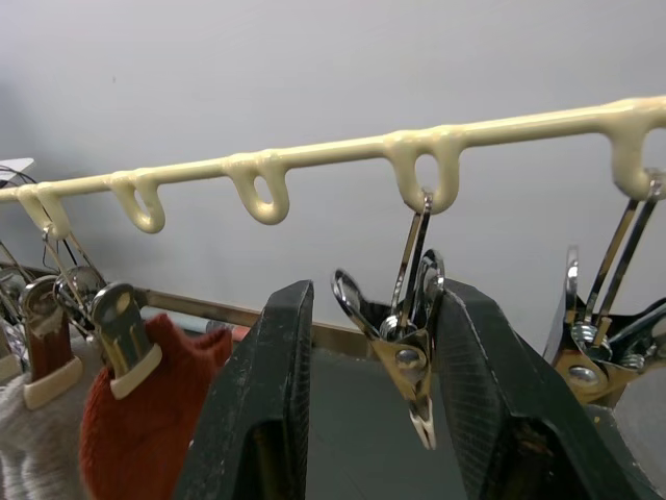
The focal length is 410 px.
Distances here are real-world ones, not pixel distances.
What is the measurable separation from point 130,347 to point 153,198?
5.0cm

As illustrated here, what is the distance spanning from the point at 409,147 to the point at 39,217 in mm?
134

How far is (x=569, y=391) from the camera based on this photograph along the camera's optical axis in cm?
6.2

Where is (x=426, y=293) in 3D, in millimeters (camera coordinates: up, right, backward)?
(-11, 22, -98)

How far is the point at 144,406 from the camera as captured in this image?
0.14 m

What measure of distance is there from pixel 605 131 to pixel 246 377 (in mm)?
91

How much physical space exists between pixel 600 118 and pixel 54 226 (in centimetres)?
17.2

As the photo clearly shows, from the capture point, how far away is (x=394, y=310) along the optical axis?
10.6 cm

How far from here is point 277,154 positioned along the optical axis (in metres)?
0.11

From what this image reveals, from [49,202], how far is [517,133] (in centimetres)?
15.3

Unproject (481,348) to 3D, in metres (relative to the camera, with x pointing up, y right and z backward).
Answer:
(-0.018, 0.026, -0.070)

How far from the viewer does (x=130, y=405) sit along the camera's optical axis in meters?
0.14

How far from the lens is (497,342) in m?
0.07

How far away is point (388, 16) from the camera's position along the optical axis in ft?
2.32

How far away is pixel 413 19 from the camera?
0.70m

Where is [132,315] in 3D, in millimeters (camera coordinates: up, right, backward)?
(-23, -67, -135)

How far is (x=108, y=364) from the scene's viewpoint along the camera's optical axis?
0.425ft

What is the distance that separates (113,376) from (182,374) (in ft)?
0.09
